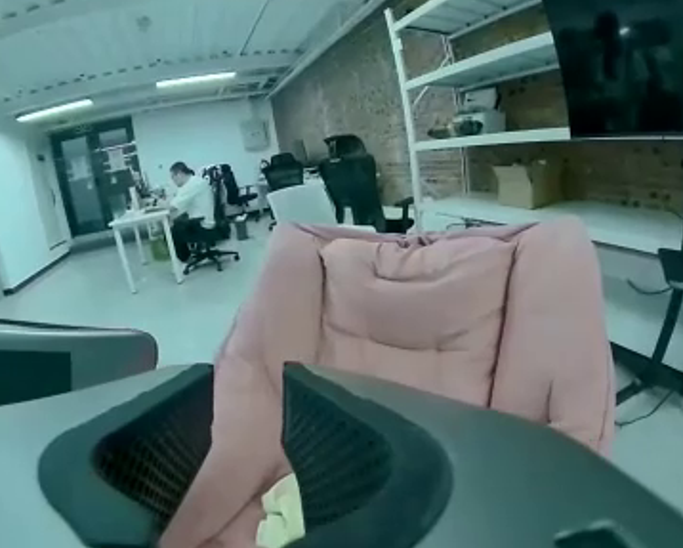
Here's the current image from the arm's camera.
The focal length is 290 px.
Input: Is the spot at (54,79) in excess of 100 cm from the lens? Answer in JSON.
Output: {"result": true}
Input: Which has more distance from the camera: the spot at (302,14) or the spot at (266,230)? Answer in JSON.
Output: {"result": "spot at (266,230)"}
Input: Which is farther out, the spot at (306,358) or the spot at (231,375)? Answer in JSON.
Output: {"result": "spot at (306,358)"}
